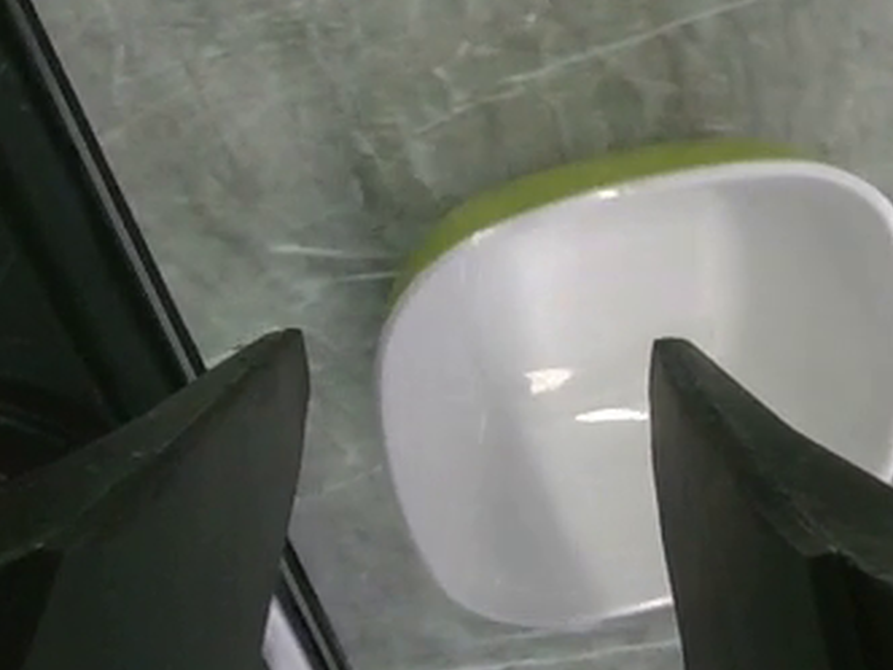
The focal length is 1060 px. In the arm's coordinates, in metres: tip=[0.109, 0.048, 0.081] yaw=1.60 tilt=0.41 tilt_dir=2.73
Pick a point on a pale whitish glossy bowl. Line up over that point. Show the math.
Pale whitish glossy bowl: pixel (767, 262)
Going straight down, the gripper lands at: (441, 229)
Gap right in the picture: about 0.068 m
Gap up in the picture: about -0.025 m
Picture right, in the arm's axes = (cos(yaw), sin(yaw)) = (cos(1.60), sin(1.60)) = (-0.029, 1.000)
Picture up, in the arm's axes = (-sin(yaw), cos(yaw)) = (-1.000, -0.029)
Move = gap right * picture right + gap up * picture up = 0.068 * (-0.029, 1.000) + (-0.025) * (-1.000, -0.029) = (0.023, 0.069) m
Target = tip + move = (0.109, 0.048) + (0.023, 0.069) = (0.132, 0.117) m
Distance to move = sqrt(0.023^2 + 0.069^2) = 0.073 m
Lined up before moving (within 0.02 m)? 0.073 >= 0.02, so no
